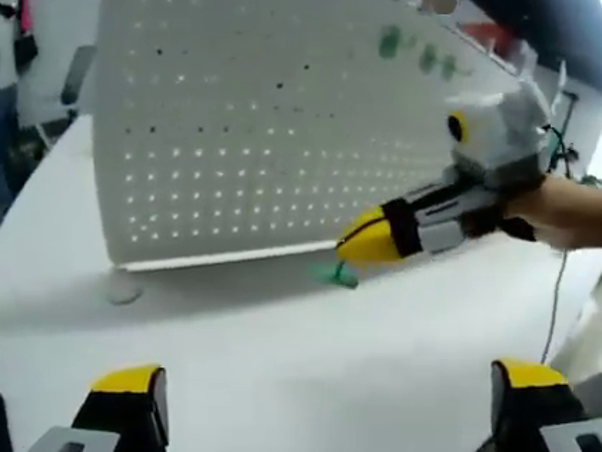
The range from the camera to the spot at 516,10 is 244 centimeters.
The spot at 219,261 has a depth from the camera of 40 centimeters.
The spot at 526,85 lies at a distance from the spot at 95,212 of about 56 centimeters.
As far as I can tell, the spot at 526,85 is 15 centimeters from the camera.
Measured from the camera, the spot at 95,212 is 42 centimeters away.
